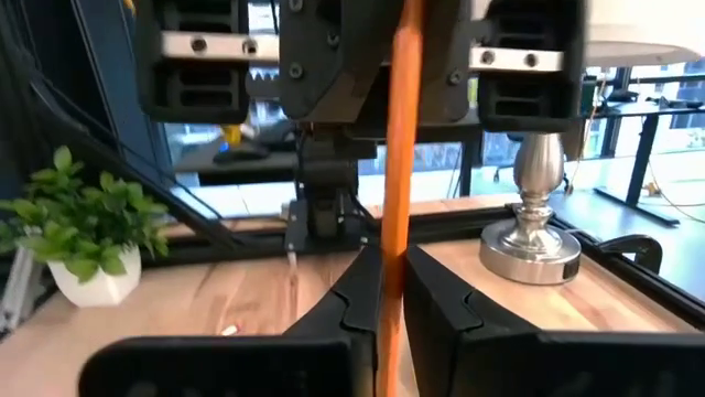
[INFO] the surface at column 301, row 158 z distance from camera (centimeters): 48.9
[INFO] the orange shaft seen at column 398, row 189 z distance from camera (centimeters): 9.9
[INFO] the surface at column 328, row 320 z distance from camera (centimeters): 6.3
[INFO] the surface at column 203, row 36 z distance from camera (centimeters): 13.1
[INFO] the surface at column 151, row 264 z distance from camera (centimeters): 50.6
[INFO] the surface at column 183, row 86 z distance from camera (centimeters): 13.7
